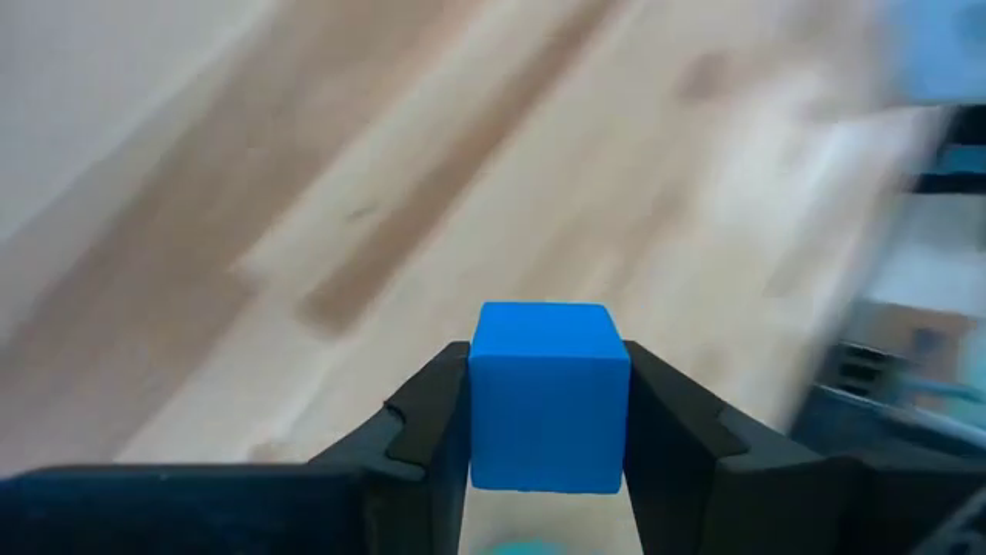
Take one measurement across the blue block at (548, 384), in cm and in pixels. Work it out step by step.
True size ≈ 4.0 cm
Opposite edges: (544, 490), (552, 302)
Size in the image = sqrt((552 - 544)^2 + (490 - 302)^2) = 188 px
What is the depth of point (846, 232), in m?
0.375
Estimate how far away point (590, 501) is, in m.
0.263
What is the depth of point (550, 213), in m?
0.220
